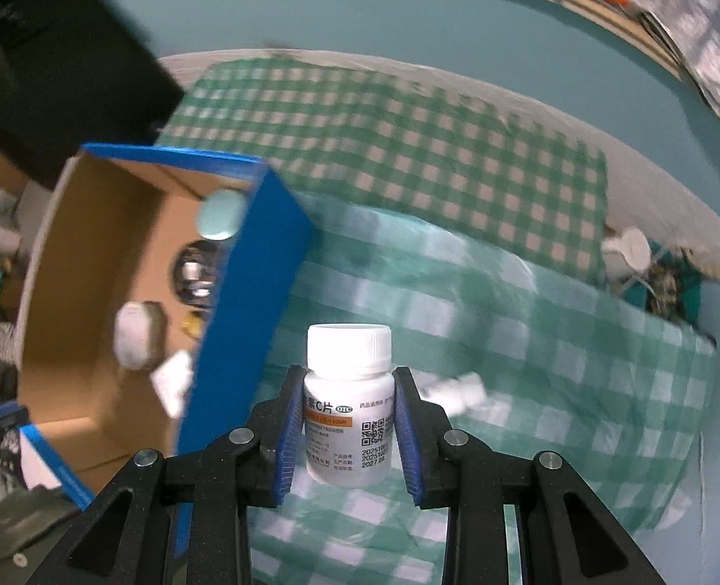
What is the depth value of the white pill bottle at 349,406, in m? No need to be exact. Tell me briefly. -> About 0.10 meters.
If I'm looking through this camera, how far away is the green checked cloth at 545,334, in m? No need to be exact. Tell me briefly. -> Looks like 0.23 meters.
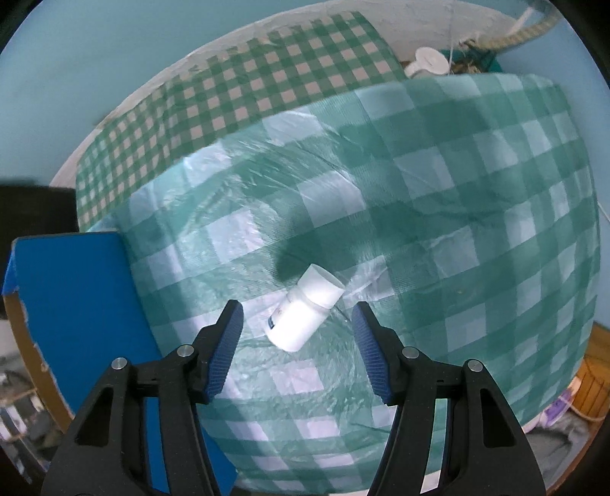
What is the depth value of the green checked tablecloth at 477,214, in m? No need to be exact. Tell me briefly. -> About 0.12 meters.
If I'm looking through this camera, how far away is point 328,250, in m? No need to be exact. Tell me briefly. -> Looks like 0.14 meters.
